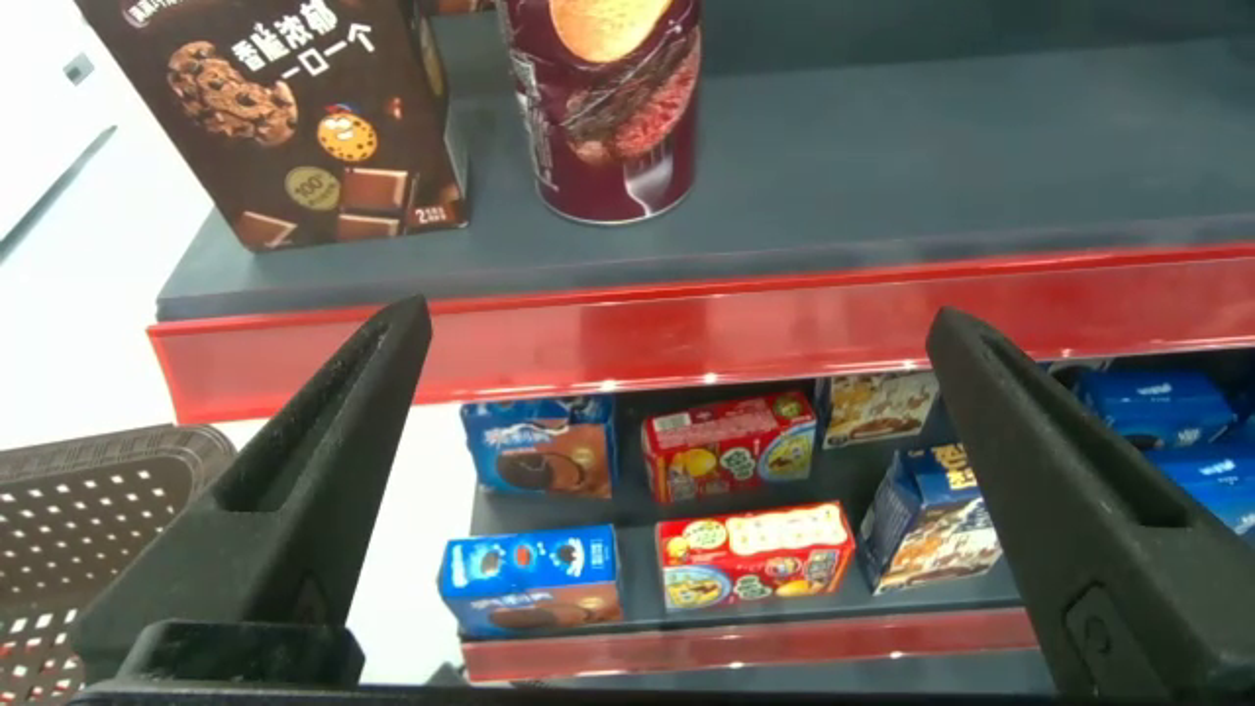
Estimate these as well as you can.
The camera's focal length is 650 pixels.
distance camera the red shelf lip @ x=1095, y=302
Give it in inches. 9in
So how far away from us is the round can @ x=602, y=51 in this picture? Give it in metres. 0.20m
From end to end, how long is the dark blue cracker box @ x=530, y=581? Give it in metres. 0.14m
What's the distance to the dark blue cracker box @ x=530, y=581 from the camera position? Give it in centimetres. 49cm
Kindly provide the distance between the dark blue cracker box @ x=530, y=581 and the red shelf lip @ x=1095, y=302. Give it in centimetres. 40cm
